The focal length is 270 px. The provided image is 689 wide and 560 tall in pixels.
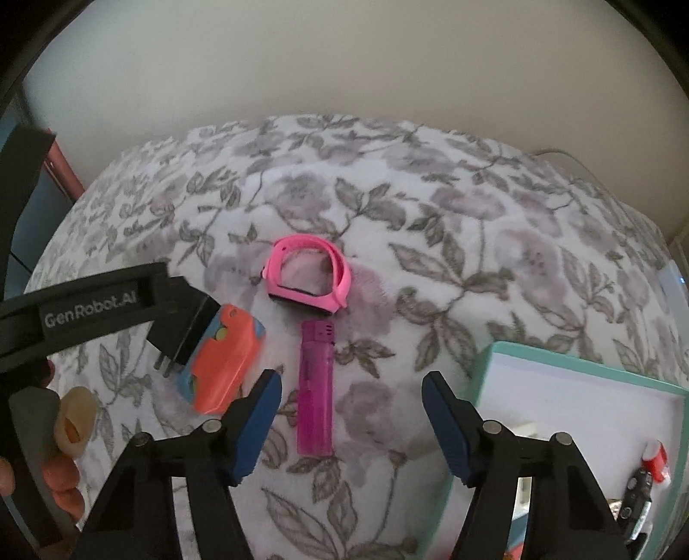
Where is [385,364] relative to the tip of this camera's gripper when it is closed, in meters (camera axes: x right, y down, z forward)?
(0.021, 0.000, 0.028)

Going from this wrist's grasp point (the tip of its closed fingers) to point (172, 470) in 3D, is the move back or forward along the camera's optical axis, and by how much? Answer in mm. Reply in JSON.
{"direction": "back", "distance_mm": 72}

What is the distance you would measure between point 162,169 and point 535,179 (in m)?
0.539

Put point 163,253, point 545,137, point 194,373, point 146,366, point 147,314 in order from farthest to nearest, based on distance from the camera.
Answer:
point 545,137 > point 163,253 > point 146,366 > point 194,373 > point 147,314

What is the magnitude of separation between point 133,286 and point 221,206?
187mm

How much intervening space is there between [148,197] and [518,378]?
1.552 feet

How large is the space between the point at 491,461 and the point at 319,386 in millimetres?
105

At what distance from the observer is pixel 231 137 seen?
324 mm

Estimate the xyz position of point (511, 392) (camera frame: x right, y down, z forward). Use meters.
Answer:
(0.101, 0.055, 0.137)

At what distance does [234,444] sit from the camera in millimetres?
67

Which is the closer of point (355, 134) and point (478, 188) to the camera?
point (478, 188)

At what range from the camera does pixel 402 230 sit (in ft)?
0.662

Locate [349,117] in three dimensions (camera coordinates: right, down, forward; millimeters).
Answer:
(1, -260, 306)

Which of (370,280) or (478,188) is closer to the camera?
(370,280)

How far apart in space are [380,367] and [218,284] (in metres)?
0.139

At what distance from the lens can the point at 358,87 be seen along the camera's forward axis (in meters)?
0.291

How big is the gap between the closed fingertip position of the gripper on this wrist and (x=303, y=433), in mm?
45

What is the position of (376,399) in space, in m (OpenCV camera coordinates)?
(0.016, 0.056, 0.148)

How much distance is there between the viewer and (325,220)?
8.36 inches

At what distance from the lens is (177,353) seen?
143 millimetres

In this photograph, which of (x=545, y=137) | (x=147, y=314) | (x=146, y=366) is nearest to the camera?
(x=147, y=314)

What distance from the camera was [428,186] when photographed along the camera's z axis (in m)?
0.225

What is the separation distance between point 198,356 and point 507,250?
0.787 feet

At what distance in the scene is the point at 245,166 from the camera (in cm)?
27.2

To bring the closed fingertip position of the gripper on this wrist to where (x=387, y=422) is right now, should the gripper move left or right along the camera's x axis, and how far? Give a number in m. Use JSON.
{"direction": "right", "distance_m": 0.021}

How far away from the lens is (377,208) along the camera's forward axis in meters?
0.214

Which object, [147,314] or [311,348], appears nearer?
[147,314]
